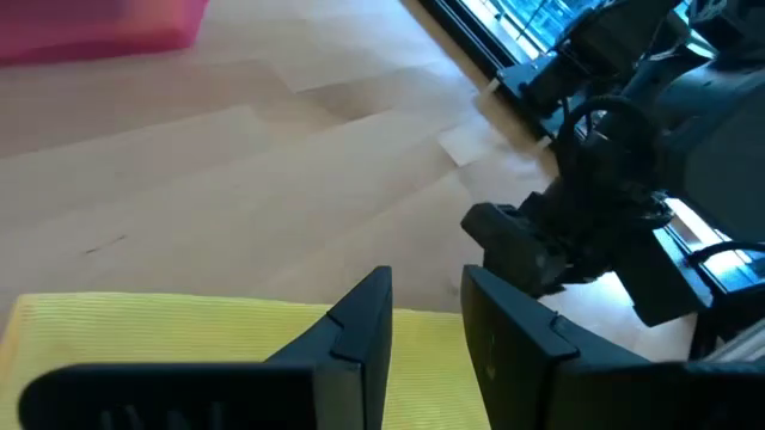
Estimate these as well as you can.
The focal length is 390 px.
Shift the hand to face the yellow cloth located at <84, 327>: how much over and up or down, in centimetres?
16.9 cm left and 6.7 cm down, roughly.
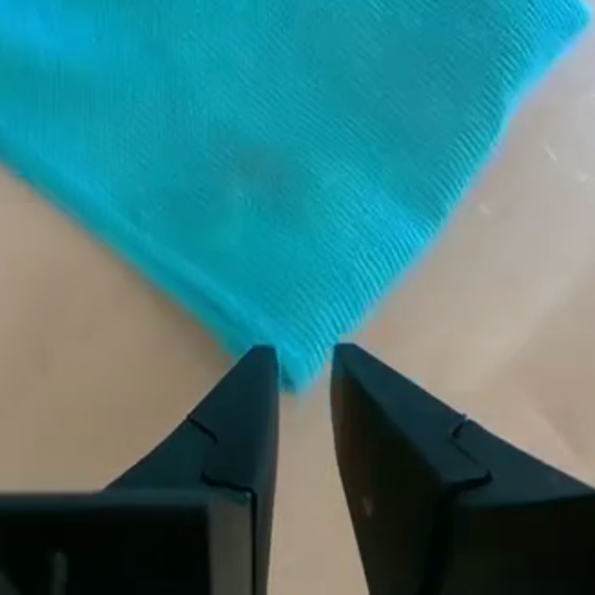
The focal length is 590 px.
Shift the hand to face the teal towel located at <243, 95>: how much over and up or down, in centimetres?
1.0 cm left and 4.7 cm up, roughly.
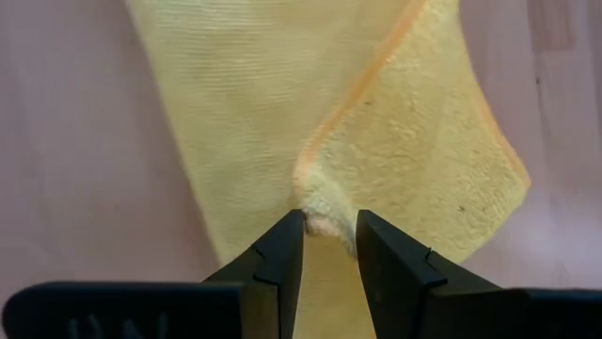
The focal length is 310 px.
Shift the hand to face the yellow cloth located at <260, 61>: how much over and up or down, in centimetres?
2.7 cm left and 5.6 cm up, roughly.
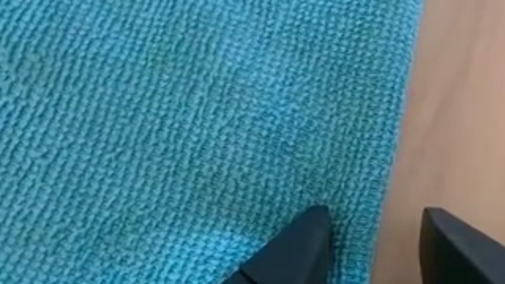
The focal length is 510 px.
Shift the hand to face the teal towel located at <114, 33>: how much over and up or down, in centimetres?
6.0 cm left and 4.1 cm up, roughly.
